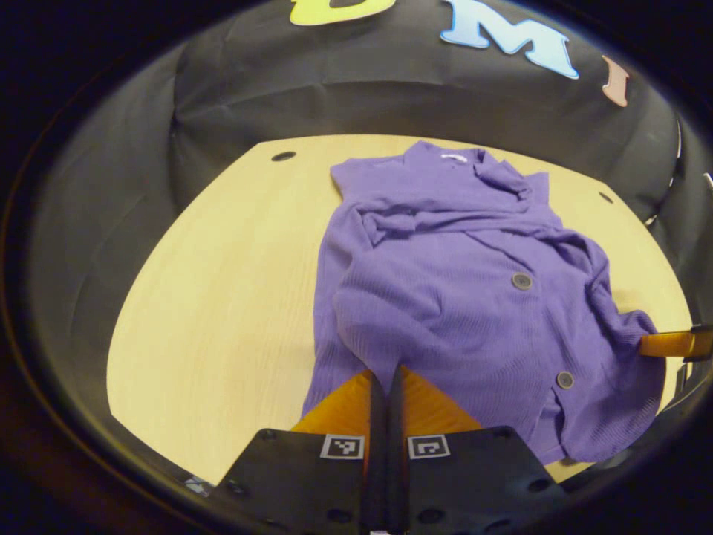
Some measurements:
Prompt: Looking at this photo, what's the depth of the spot at (306, 369)? Reply in plain English.
Response: The spot at (306, 369) appears at a camera distance of 186 mm.

Prompt: Compare the depth of the spot at (370, 393) and the spot at (286, 376). Which is farther? Reply in plain English.
Response: Comparing how far the spot at (370, 393) and the spot at (286, 376) are from the camera, the farther is the spot at (286, 376).

Prompt: Tell me the distance from the camera to the spot at (357, 404). Reply in plain English.
Response: The camera is separated from the spot at (357, 404) by 102 mm.

